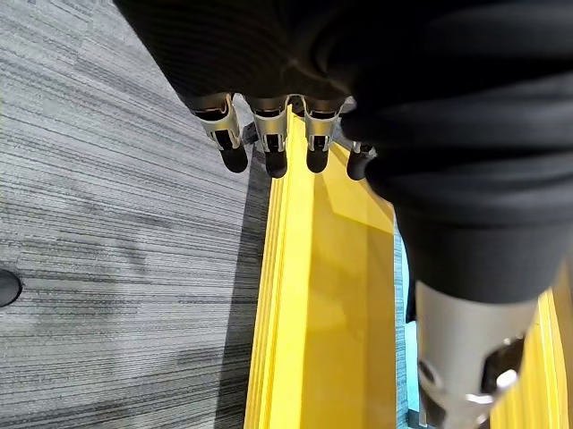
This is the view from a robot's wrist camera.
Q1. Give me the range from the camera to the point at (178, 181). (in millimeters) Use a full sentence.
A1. The camera sees the point at (178, 181) at a depth of 627 millimeters.

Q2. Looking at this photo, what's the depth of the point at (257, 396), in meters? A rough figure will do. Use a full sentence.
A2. In camera coordinates, the point at (257, 396) has a depth of 0.47 meters.

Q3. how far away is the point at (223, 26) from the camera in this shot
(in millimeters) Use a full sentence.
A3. Seen from the camera, the point at (223, 26) lies at a depth of 62 millimeters.

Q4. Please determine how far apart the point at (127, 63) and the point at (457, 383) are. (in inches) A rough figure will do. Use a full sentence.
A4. Going straight from the point at (127, 63) to the point at (457, 383) covers 30 inches.

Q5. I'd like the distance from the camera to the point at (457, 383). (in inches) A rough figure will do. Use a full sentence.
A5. Relative to the camera, the point at (457, 383) sits at a depth of 3 inches.

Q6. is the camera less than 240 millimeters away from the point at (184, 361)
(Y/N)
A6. N

